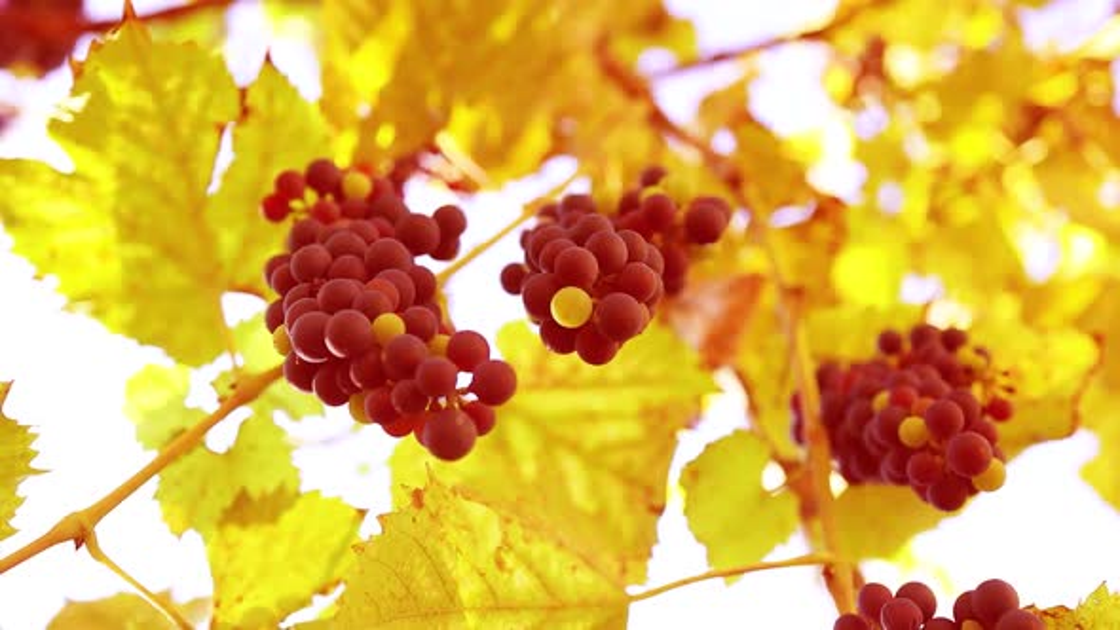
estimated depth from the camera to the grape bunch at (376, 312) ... 48.7 centimeters.
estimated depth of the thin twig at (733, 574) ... 52.9 centimeters.
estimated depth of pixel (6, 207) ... 57.4 centimeters.
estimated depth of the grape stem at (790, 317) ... 67.7 centimeters.
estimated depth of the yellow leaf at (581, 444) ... 61.8 centimeters.
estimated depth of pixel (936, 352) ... 61.8 centimeters.
